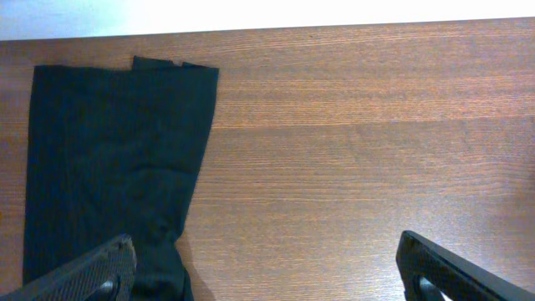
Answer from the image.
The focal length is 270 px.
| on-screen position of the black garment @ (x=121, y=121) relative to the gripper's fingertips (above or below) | above |
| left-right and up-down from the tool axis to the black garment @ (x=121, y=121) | left: 20 cm, down: 6 cm |
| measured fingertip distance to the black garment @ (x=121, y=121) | 36 cm |
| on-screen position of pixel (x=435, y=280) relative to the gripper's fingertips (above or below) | below |
